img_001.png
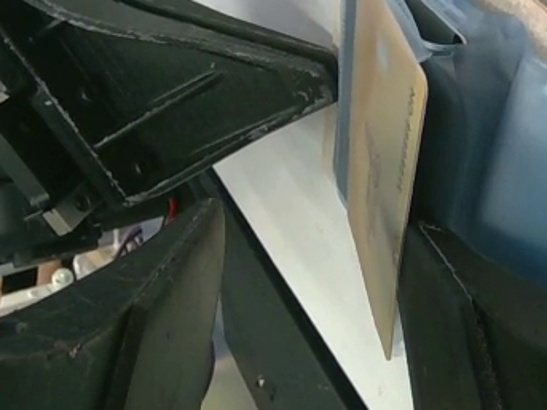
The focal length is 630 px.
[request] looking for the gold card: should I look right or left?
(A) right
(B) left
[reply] A
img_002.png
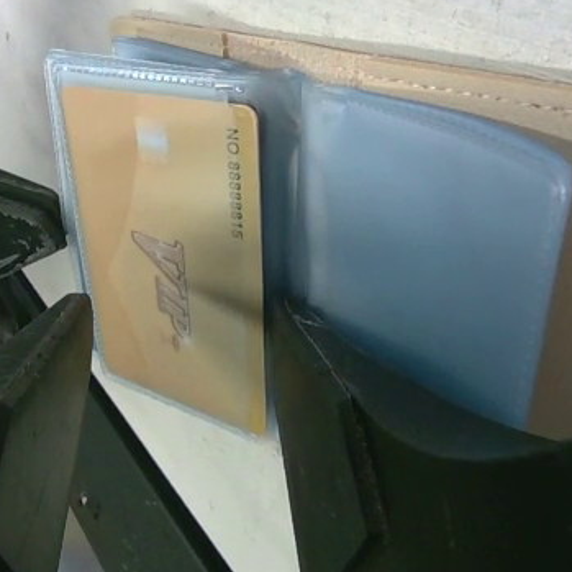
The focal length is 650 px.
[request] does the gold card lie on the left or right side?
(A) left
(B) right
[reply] A
